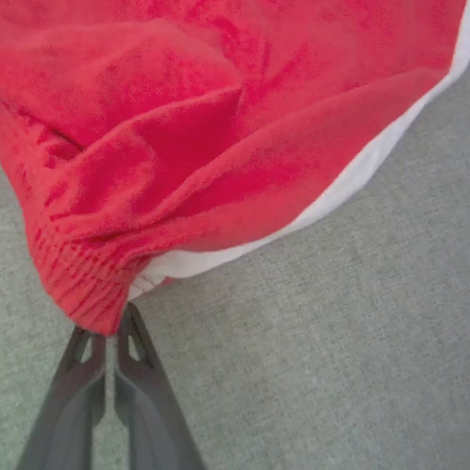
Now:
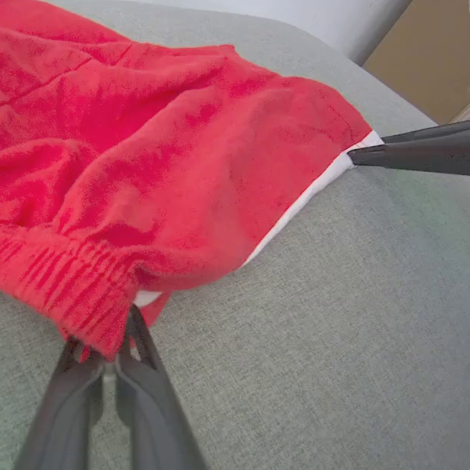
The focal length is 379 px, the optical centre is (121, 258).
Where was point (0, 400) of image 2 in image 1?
[234, 278]
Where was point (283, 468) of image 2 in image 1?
[461, 369]
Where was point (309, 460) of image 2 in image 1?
out of view
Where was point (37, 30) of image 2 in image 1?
out of view
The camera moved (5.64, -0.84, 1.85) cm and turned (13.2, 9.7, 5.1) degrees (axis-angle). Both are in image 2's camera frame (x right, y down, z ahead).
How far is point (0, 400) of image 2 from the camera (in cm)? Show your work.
Same point in image 1: (234, 278)
Lens distortion: small
Corrected for the turn = (234, 278) rotated by (-13.2, -9.7, -5.1) degrees = (175, 358)
Shift in x = 175 − 0 = 175 px
Pixels from centre = 175 − 121 = 54 px
Depth = (focal length × move right − pixels from centre × move ahead) / shift = (379 × 5.64 − 54 × 1.85) / 175 = (2137.56 − 99.9) / 175 = 2037.66 / 175 = 11.6 cm
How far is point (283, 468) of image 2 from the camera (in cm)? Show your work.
Same point in image 1: (461, 369)
Lens distortion: too large to triangulate
Depth ≈ 13.6 cm
